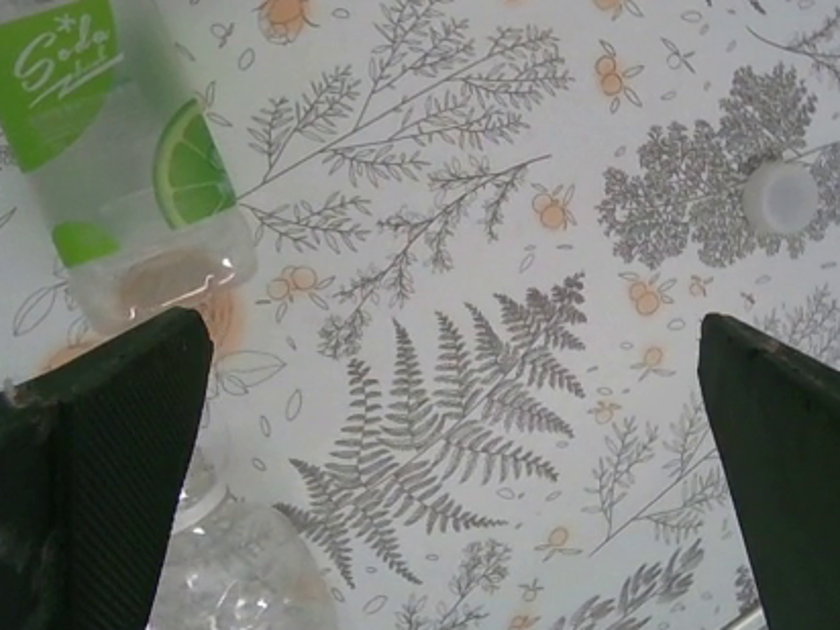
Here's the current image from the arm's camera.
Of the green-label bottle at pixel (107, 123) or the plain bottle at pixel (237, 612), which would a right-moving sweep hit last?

the plain bottle

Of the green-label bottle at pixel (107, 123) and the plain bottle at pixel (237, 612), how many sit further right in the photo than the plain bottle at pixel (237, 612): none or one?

none

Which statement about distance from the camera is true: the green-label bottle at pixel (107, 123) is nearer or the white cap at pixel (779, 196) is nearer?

the green-label bottle is nearer

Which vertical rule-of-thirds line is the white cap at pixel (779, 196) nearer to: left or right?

right

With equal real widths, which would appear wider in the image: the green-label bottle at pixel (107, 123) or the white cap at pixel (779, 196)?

the green-label bottle

